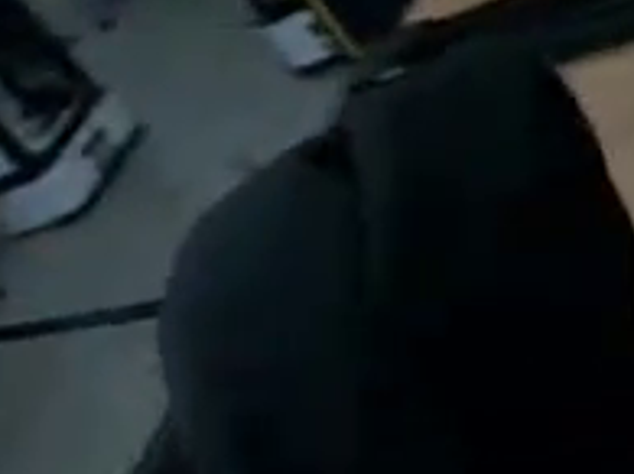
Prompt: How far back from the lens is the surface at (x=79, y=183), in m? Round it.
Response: 4.0

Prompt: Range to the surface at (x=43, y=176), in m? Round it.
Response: 3.9

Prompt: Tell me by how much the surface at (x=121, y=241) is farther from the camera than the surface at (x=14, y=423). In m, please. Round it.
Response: 0.6

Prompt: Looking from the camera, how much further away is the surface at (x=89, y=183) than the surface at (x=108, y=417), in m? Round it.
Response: 1.1

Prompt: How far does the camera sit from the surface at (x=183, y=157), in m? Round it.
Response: 3.9

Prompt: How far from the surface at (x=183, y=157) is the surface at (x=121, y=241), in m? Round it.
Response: 0.4

